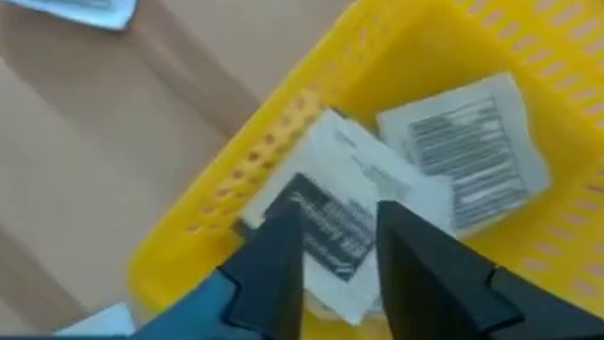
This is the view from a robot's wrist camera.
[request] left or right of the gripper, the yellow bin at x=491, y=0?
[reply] From the hand's current position, the yellow bin is to the right.
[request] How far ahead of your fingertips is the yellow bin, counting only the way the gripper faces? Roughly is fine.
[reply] In the pointing direction, the distance still to close between the jaws and the yellow bin is 3 inches.
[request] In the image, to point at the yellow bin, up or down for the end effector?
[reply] Pointing the TCP at the yellow bin means moving it in the image up.
